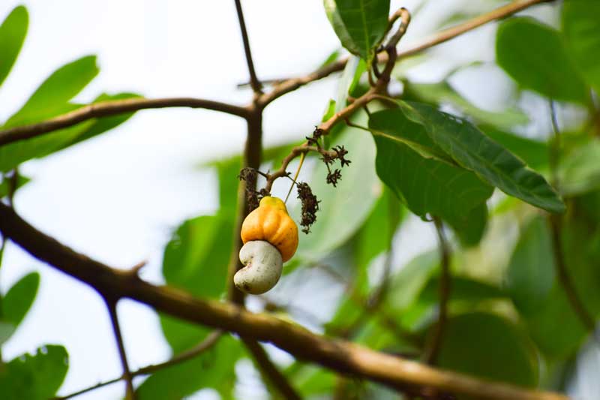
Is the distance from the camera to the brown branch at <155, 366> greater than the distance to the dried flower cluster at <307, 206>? yep
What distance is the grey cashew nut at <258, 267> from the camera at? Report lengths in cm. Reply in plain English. In camera coordinates, the grey cashew nut at <258, 267> has a depth of 57.2 cm.
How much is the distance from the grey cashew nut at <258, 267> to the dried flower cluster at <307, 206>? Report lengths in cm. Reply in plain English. The distance of the grey cashew nut at <258, 267> from the dried flower cluster at <307, 206> is about 6.1 cm.
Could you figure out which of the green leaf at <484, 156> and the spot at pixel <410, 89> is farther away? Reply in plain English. Out of the green leaf at <484, 156> and the spot at pixel <410, 89>, the one further from the camera is the spot at pixel <410, 89>.
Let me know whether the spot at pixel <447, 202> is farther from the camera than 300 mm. yep
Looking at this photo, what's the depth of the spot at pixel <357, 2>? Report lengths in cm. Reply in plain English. From the viewpoint of this photo, the spot at pixel <357, 2> is 68.3 cm away.
